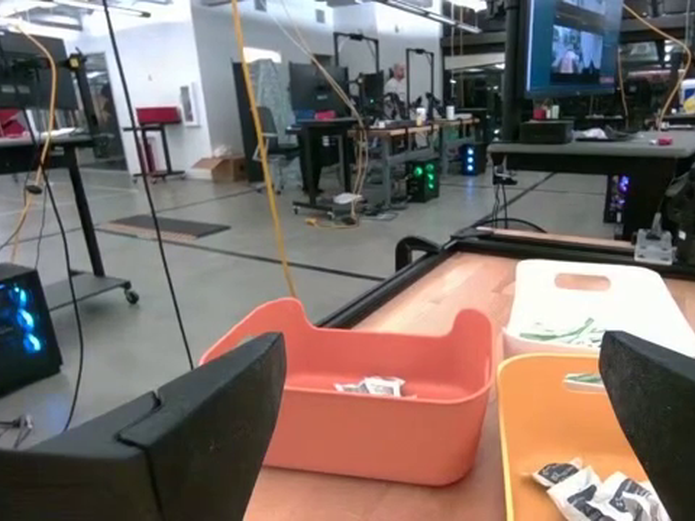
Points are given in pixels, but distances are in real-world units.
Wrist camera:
- Kindly provide the distance between pixel (2,278) and pixel (123,28).
- 4.05m.
- Checking: how far is pixel (639,54) from pixel (633,371)?
- 5.19m.
- What's the distance to pixel (633,371) from the camera position?
- 0.09m.
- What's the camera's distance to pixel (2,278)?
- 1.82m.
- Camera-wise, pixel (52,123) or pixel (639,54), which is closer?
- Pixel (52,123).
- Pixel (397,26) is how far from the camera?
- 4.76m.
